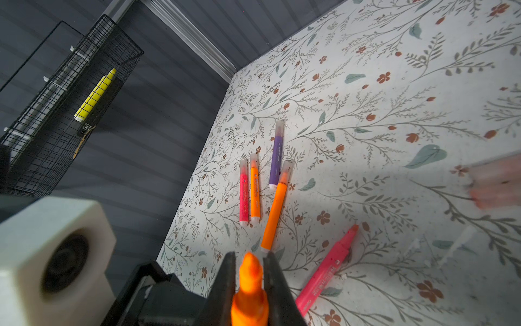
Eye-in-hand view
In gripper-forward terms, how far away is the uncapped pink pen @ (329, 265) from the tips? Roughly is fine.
Roughly 7cm
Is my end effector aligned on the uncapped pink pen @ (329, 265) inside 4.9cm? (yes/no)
No
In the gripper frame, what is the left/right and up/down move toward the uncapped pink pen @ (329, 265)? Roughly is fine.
Right 8cm; down 9cm
